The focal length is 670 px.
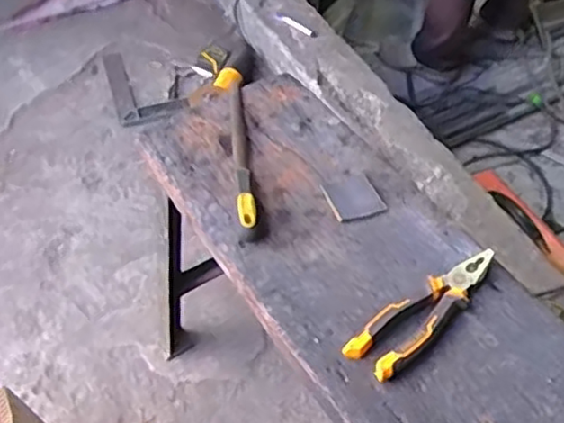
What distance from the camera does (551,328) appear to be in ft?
2.207

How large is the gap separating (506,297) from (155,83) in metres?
1.152

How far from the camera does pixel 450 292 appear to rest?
0.681 meters

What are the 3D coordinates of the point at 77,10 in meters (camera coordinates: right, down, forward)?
(-0.553, -0.545, 1.819)

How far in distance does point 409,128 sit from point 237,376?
0.612 metres

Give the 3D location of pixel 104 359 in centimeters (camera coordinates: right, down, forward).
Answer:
(-29.3, 24.4, 110.7)

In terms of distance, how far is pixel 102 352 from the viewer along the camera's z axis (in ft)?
3.718

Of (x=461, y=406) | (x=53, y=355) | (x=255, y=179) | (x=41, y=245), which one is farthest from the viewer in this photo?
(x=41, y=245)

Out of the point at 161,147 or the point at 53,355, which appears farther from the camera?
the point at 53,355

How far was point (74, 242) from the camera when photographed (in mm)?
1297

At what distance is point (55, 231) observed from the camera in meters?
1.315

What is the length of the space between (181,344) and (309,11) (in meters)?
0.919

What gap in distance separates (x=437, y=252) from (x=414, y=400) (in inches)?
7.18

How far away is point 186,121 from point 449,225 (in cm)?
37.0

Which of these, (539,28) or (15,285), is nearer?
(15,285)

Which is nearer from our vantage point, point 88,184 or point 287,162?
point 287,162

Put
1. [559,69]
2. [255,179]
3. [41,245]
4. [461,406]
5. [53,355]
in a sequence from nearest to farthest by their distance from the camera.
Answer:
[461,406] → [255,179] → [53,355] → [41,245] → [559,69]

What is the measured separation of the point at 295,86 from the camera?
95.8 cm

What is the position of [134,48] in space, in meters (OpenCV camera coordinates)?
(-0.373, -0.413, 1.697)

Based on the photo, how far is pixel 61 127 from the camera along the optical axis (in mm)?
1531

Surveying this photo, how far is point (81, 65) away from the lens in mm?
1705

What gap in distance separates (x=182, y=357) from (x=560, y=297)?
62.5 centimetres

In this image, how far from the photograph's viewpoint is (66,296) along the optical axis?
120.4cm
